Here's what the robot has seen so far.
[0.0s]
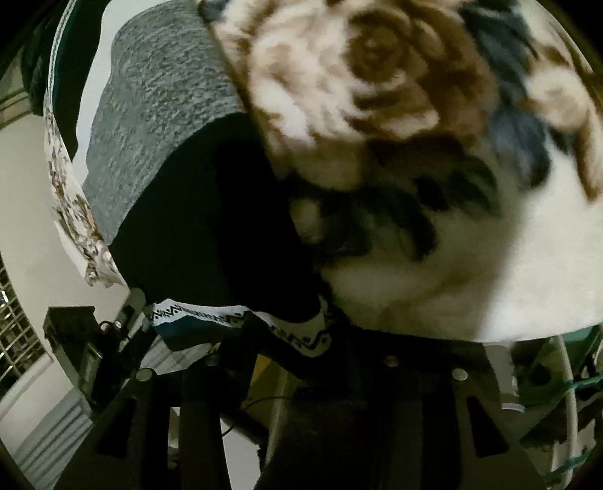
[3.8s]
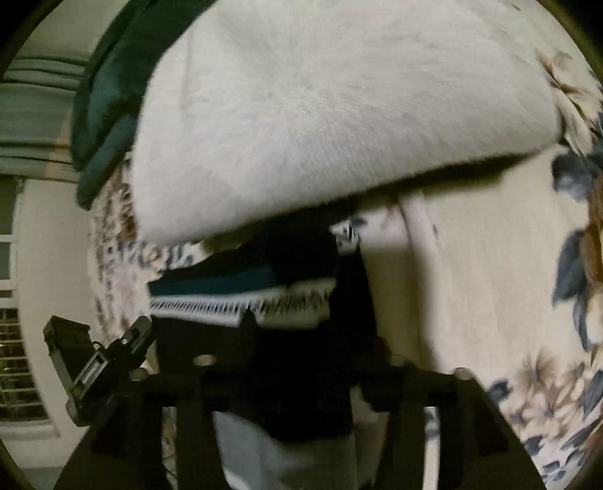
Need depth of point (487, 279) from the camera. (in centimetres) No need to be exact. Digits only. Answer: 8
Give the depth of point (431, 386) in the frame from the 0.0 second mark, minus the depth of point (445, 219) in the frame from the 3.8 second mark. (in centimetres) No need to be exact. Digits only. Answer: -3
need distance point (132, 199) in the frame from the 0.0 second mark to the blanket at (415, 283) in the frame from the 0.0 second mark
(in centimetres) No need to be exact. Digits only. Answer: 14
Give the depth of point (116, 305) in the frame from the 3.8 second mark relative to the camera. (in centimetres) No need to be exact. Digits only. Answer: 38
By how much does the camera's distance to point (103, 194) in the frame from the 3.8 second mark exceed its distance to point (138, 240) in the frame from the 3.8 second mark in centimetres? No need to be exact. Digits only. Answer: 20
